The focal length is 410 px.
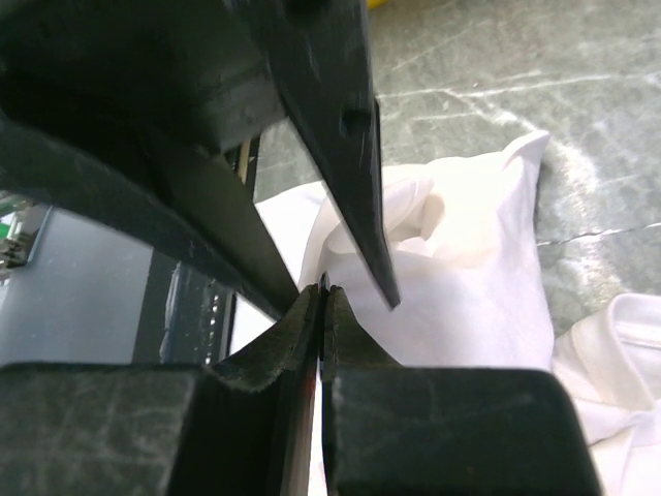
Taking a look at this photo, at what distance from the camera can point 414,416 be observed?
32mm

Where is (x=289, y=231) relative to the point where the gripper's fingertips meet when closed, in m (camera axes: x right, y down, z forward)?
(-0.042, -0.032, 0.245)

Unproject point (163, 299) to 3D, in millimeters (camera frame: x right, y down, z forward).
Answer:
(-196, 59, 454)

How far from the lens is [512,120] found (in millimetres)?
322

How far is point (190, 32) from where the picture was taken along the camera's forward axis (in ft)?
0.27

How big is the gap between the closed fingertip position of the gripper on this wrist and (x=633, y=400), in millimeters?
175

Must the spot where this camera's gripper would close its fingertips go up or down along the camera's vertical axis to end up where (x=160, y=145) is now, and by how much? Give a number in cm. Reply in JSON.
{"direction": "up", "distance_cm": 4.5}

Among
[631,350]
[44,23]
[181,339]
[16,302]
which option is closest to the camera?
[44,23]

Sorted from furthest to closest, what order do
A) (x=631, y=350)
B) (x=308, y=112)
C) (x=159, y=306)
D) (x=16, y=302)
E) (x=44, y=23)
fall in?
1. (x=16, y=302)
2. (x=159, y=306)
3. (x=631, y=350)
4. (x=308, y=112)
5. (x=44, y=23)

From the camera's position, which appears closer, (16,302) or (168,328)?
(168,328)

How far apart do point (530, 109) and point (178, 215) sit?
305mm

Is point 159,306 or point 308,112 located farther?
point 159,306

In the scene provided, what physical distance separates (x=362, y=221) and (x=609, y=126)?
0.26 m

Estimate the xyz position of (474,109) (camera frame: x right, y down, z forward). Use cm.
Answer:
(11.6, -11.6, 34.3)

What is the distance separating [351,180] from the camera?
0.11 m

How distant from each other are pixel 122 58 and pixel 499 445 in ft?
0.30

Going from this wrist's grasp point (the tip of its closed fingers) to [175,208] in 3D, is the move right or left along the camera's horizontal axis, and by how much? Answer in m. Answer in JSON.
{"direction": "left", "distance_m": 0.036}

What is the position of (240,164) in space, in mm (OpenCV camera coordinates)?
(-116, -96, 480)

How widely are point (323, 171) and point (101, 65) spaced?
53 millimetres

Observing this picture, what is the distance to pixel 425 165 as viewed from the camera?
13.56 inches

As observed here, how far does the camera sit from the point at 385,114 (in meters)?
0.39

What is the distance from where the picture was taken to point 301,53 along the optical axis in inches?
3.03

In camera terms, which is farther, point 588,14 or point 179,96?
point 588,14

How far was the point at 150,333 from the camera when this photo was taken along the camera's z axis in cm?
44.4

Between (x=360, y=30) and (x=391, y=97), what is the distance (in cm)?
33.9

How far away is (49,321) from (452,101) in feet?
1.98

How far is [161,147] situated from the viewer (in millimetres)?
108
